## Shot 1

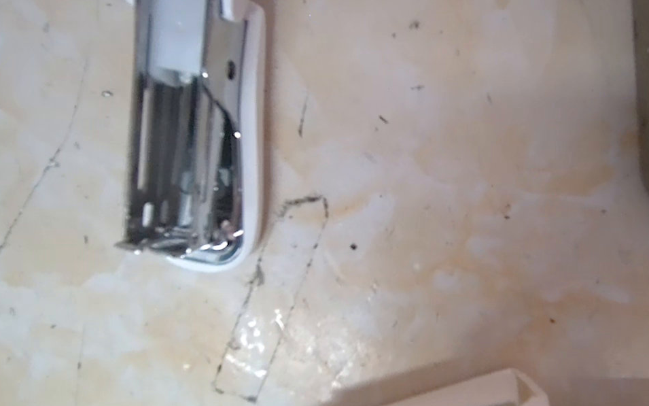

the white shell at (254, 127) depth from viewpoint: 111mm
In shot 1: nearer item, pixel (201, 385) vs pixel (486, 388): pixel (486, 388)
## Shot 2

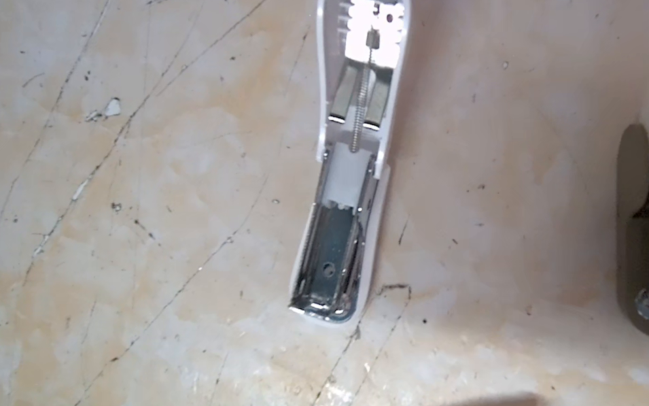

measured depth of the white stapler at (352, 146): 154mm
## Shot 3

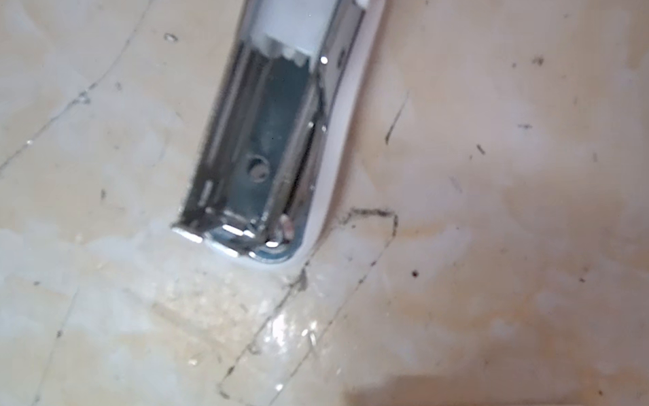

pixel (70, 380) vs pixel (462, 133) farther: pixel (70, 380)
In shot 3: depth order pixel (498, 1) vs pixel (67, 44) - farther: pixel (67, 44)
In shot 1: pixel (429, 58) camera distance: 101mm
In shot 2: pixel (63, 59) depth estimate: 208mm
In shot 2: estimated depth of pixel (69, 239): 209mm
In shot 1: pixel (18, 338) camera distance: 148mm
